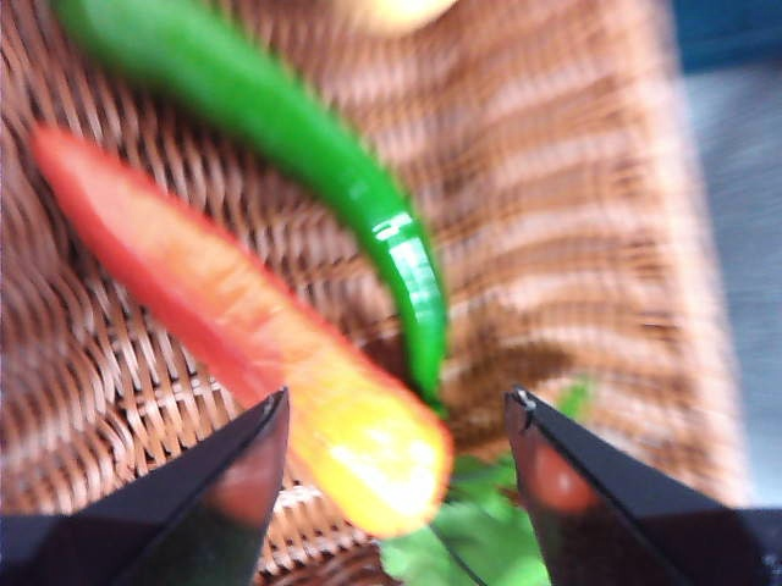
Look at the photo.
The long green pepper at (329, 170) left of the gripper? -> Yes
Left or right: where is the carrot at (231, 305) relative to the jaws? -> Going by the photo, left.
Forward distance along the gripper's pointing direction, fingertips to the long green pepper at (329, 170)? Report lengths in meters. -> About 0.042 meters along the axis.
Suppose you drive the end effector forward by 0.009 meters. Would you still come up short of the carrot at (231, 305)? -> Yes
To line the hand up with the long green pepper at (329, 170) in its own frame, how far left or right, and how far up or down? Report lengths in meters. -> Move 0.020 meters left and 0.050 meters up.
